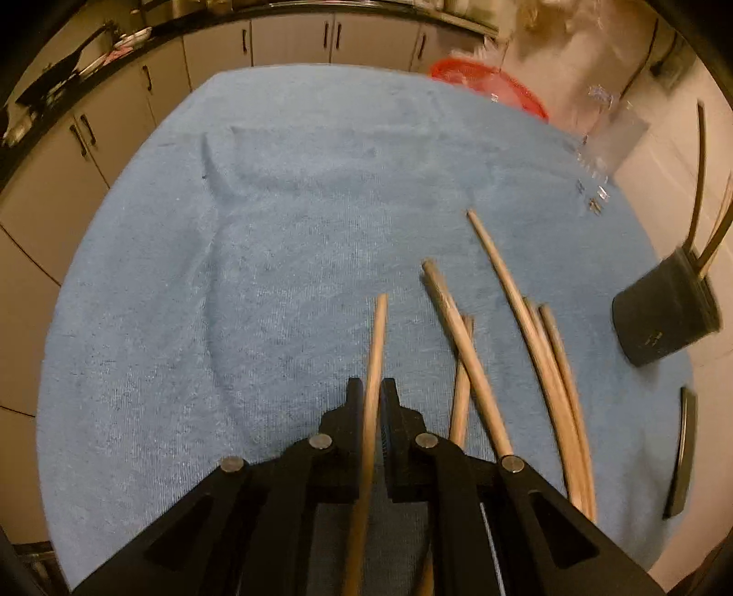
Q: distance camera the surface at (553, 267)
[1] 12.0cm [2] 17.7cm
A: [2]
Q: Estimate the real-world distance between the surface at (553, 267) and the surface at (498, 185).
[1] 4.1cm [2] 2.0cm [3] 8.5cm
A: [3]
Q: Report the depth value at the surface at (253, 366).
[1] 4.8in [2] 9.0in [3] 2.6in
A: [1]
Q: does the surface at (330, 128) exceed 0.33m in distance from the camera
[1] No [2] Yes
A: [1]
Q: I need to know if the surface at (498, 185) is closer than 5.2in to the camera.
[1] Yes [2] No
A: [2]
